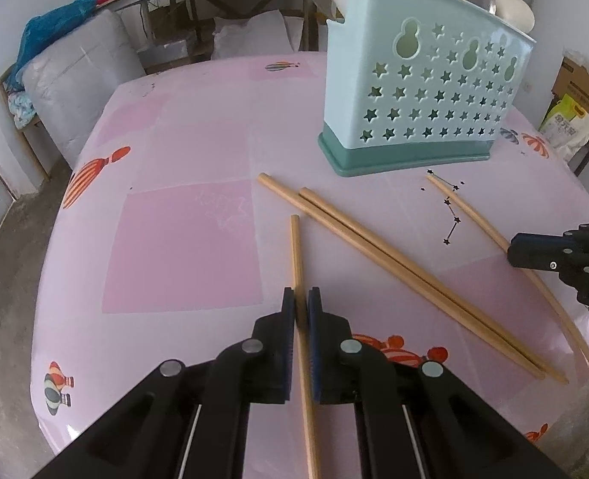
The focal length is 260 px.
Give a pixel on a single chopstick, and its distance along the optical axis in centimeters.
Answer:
[297, 255], 14.2 centimeters

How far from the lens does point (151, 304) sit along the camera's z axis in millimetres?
125

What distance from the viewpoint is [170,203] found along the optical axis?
167 mm

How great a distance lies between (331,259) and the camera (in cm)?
14.4

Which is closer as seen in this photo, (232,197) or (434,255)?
(434,255)

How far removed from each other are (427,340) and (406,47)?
16.1 cm

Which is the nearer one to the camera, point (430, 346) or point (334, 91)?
point (430, 346)

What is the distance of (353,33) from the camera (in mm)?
106

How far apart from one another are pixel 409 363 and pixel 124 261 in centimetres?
17.1

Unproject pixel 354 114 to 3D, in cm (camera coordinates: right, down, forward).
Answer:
(3.7, -7.7, 14.6)

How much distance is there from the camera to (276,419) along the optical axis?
0.314 feet

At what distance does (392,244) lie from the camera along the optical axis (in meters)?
0.150

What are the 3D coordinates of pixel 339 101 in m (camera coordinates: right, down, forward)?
(0.029, -0.091, 0.155)

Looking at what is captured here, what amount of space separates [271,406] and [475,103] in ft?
0.799

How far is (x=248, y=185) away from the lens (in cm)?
17.7

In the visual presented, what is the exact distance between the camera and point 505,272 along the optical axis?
0.447 ft

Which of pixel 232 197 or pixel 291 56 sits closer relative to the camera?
pixel 232 197

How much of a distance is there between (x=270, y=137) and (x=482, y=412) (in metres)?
0.223

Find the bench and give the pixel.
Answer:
[38, 146]
